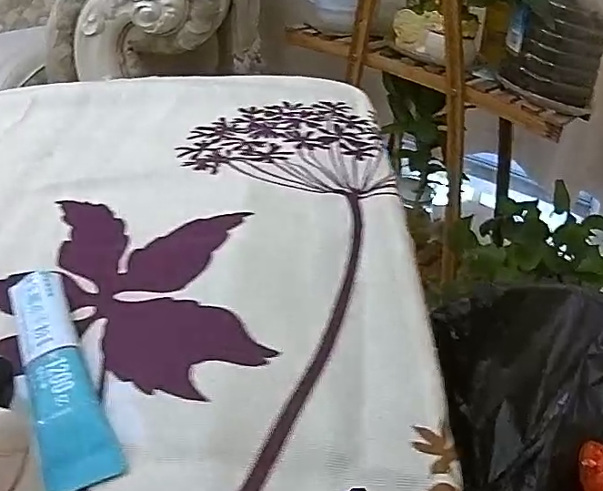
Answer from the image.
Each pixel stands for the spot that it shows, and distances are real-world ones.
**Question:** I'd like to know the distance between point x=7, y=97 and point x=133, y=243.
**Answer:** around 25.8 centimeters

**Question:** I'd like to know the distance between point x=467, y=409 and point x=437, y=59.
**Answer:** around 71.3 centimeters

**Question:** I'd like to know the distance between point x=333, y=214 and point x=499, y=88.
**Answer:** around 74.3 centimeters

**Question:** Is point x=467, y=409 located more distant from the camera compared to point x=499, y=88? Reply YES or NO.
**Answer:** NO

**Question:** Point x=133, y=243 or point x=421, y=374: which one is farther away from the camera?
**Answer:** point x=133, y=243

